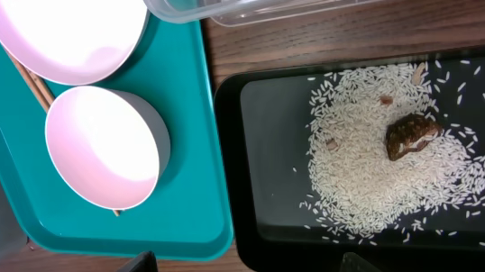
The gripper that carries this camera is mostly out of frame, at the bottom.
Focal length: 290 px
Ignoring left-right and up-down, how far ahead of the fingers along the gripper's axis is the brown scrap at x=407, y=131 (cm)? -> 13.8 centimetres.
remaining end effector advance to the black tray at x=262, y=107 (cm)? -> 18.7 centimetres.
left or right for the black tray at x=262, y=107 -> Right.
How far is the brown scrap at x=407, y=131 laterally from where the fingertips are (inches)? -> Right by 4.7 inches.
